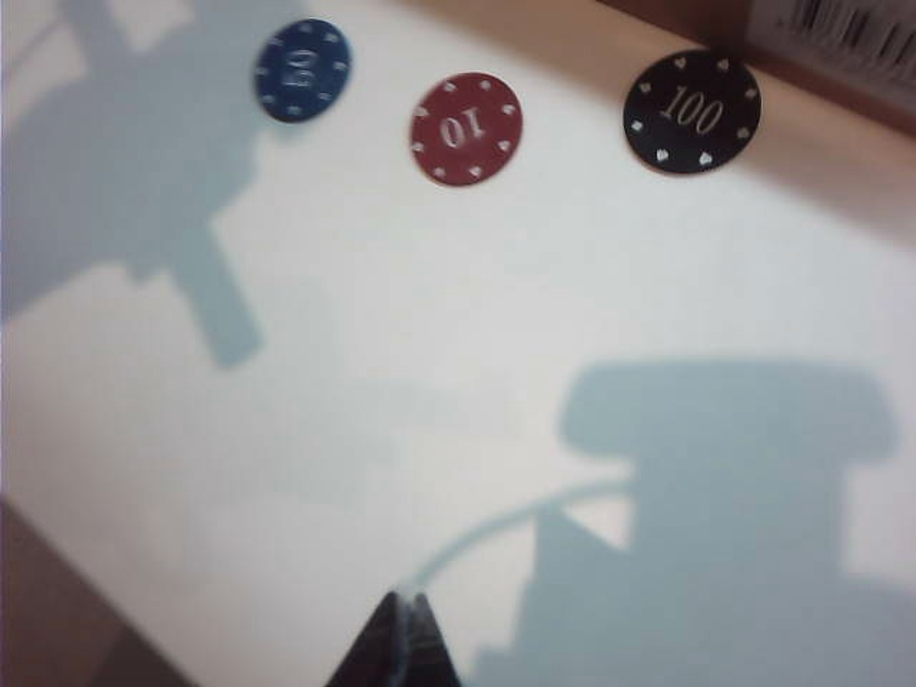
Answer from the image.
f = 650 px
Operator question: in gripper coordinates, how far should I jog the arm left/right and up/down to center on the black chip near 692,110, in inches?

2.9 to the right, 1.5 up

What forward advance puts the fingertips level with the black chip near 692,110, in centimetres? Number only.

13.9

